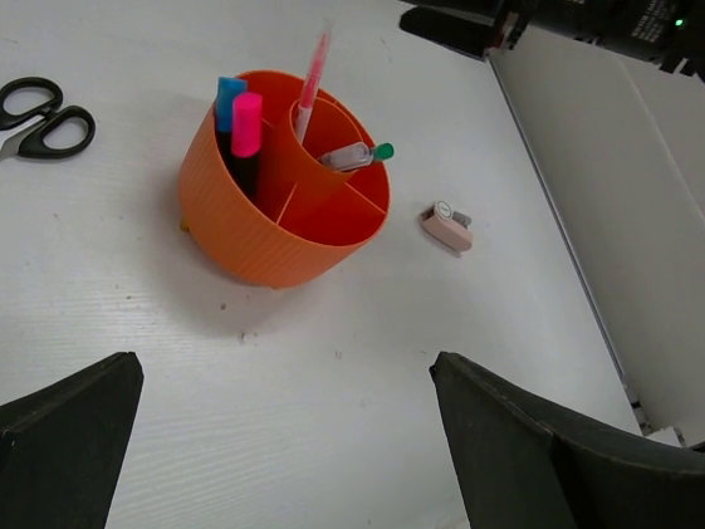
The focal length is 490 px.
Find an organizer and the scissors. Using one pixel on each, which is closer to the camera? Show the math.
Organizer: pixel (337, 201), depth ~ 38.6 cm
Scissors: pixel (19, 135), depth ~ 33.3 cm
Comparison: 33.3 < 38.6
Closer to the camera: scissors
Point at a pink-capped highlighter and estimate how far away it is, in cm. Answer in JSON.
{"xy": [245, 143], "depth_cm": 30.9}
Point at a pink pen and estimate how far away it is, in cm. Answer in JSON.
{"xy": [318, 62], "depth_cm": 30.5}
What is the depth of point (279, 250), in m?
0.331
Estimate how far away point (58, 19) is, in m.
0.390
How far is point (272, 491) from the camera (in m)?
0.345
